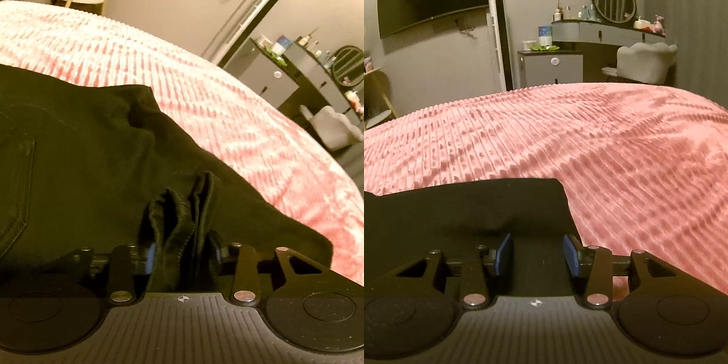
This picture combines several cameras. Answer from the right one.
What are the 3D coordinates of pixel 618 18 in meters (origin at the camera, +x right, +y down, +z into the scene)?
(0.672, -1.475, 1.365)

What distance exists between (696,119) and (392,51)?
84.22 inches

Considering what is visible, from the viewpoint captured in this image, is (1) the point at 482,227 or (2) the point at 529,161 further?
(2) the point at 529,161

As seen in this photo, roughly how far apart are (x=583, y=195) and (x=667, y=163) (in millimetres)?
127

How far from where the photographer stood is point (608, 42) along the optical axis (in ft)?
3.963

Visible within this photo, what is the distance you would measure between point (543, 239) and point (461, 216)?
6.4 cm

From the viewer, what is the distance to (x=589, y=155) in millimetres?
250

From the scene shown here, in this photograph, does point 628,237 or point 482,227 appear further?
point 628,237

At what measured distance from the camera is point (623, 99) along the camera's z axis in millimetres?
432

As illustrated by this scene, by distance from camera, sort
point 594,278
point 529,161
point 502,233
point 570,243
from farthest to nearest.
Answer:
point 529,161 > point 502,233 > point 570,243 > point 594,278

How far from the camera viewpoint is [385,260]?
0.379ft

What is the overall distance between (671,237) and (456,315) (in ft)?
0.601

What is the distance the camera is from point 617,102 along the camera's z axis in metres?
0.414

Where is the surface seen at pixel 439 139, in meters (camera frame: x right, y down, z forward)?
(-0.174, -0.070, 0.306)

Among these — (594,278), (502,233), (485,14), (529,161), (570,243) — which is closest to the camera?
(594,278)

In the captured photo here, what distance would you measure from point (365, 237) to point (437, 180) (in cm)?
11.5

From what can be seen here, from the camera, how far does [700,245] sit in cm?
15.0

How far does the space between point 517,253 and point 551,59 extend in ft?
4.636

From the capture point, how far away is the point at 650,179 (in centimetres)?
21.7

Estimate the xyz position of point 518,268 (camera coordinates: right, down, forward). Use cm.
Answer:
(-1.7, 5.4, 12.2)

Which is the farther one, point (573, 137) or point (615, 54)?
point (615, 54)

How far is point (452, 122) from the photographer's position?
351 mm

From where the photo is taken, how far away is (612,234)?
174 mm
